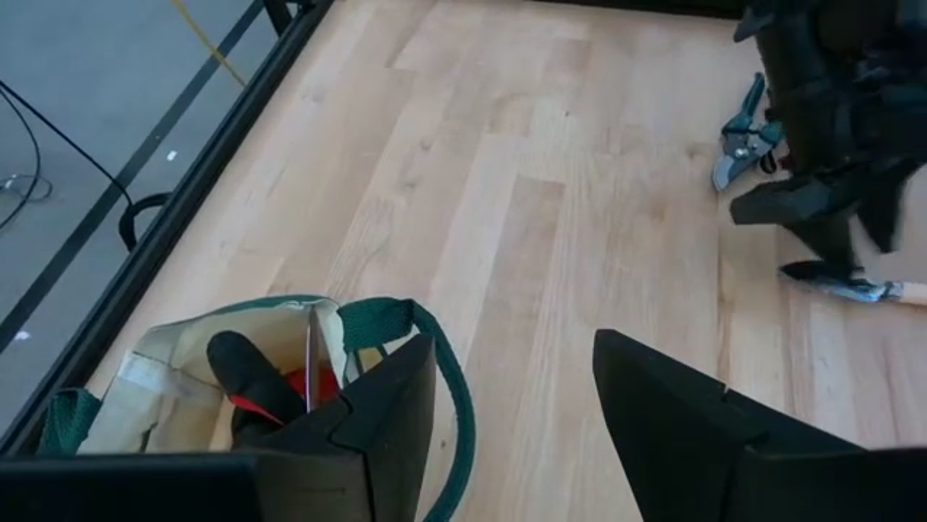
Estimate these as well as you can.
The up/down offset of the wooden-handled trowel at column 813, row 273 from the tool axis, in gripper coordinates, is 0.08 m down.
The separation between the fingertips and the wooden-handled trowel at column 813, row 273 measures 0.38 m.
